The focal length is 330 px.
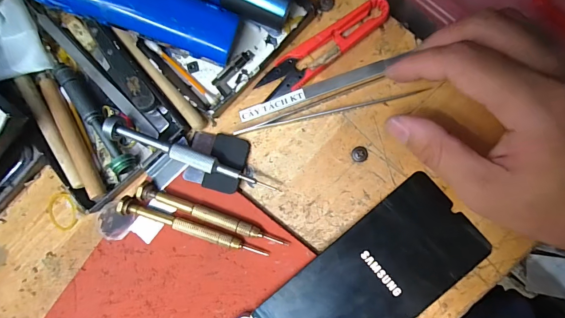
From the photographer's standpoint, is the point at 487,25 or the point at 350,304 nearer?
the point at 487,25

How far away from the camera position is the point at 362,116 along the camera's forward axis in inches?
9.02

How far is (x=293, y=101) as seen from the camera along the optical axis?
0.772ft

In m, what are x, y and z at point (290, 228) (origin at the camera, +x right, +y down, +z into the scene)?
(0.005, 0.049, 0.235)

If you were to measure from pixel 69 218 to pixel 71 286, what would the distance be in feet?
0.17

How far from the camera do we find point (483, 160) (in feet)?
0.57

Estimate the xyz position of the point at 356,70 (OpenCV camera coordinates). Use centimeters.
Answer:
(5.1, -6.1, 23.0)

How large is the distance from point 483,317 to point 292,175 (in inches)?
10.06

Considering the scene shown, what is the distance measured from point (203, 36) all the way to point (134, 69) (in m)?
0.07

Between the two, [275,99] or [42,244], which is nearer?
[275,99]

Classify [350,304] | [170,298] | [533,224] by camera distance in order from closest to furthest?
[533,224], [350,304], [170,298]

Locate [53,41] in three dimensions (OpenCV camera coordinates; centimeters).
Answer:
(-17.1, -8.8, 24.7)

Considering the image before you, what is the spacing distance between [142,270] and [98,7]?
0.18 metres

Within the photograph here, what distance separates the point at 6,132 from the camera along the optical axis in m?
0.22

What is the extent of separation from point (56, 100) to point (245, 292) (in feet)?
0.65

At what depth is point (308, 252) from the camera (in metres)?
0.23

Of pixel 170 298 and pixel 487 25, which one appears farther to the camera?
pixel 170 298

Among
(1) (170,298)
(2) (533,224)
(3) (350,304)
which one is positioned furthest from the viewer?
(1) (170,298)

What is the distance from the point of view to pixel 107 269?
250 millimetres

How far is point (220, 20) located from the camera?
20.9 centimetres

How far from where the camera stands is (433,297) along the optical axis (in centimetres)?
21.4

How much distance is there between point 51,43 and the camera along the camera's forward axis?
9.73 inches

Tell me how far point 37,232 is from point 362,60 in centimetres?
28.2
